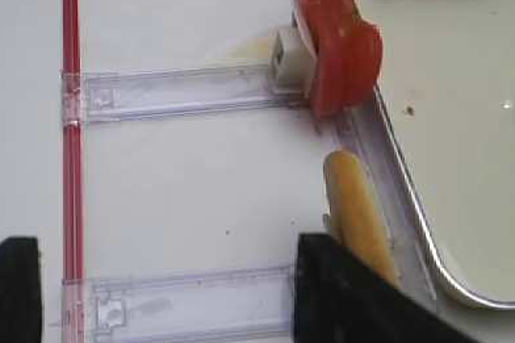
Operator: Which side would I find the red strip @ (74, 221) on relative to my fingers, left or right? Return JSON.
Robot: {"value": "left"}
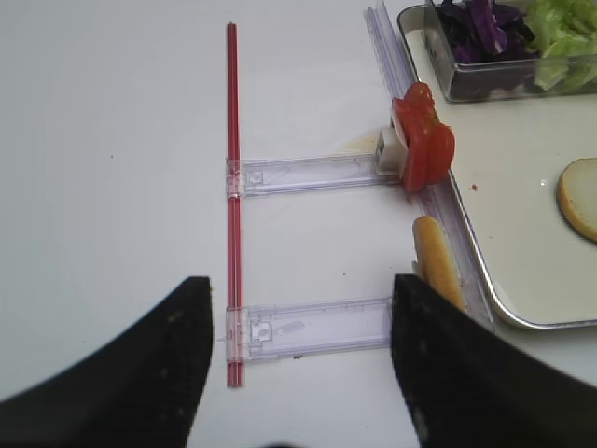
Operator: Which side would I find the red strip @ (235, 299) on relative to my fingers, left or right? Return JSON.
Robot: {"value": "left"}
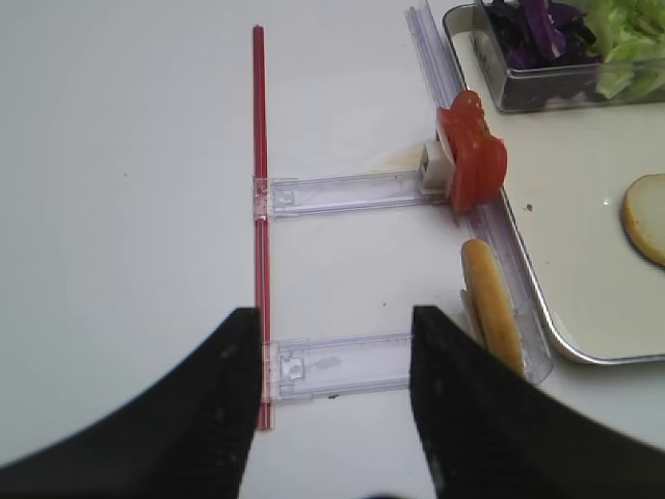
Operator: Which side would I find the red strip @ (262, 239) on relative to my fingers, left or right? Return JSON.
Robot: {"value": "left"}
